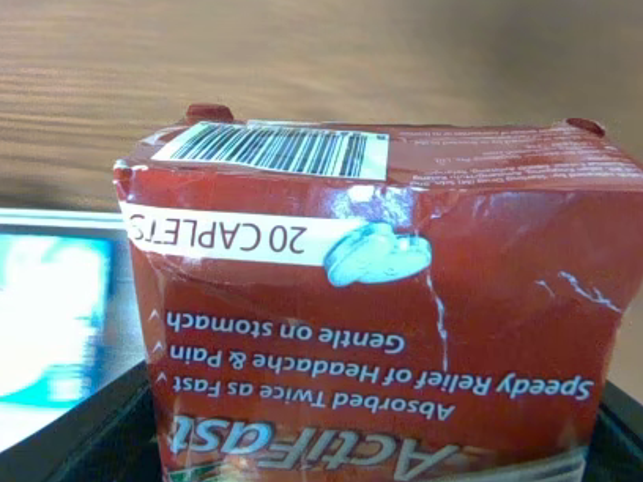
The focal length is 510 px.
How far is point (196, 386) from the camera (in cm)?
6.9
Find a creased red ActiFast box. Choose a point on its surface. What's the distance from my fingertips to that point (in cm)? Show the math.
Where the fingertips would meet: pixel (363, 385), depth ≈ 9.5 cm
Creased red ActiFast box: pixel (385, 309), depth ≈ 6.3 cm
Forward = object depth - fingertip depth = 6.3 - 9.5 = -3.2 cm
Right of the fingertips ≈ 0.3 cm
Down from the fingertips ≈ -2.1 cm
Total distance = √(forward² + right² + down²) = √((-3.2)² + 0.3² + (-2.1)²) = 3.8 cm
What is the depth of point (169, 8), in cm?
34.7
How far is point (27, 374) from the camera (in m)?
0.30
